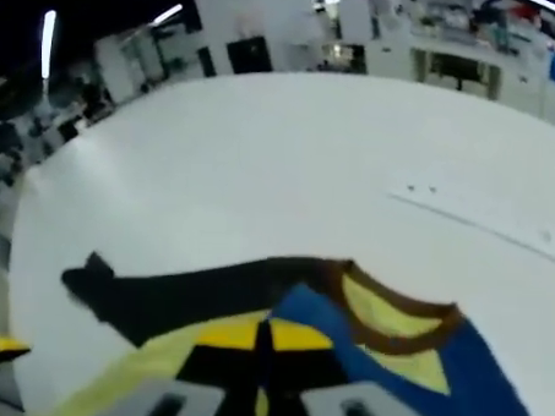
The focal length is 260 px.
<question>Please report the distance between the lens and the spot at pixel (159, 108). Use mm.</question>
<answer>I'd estimate 1006mm.</answer>
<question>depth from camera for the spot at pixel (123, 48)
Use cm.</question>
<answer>That's 395.0cm.</answer>
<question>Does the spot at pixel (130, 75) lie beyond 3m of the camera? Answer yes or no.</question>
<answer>Yes</answer>
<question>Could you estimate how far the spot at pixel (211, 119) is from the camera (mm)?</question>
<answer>About 705mm from the camera.</answer>
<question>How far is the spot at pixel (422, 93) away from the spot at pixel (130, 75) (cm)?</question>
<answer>I get 574.5cm.</answer>
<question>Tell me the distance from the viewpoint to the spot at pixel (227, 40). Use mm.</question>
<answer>Looks like 2394mm.</answer>
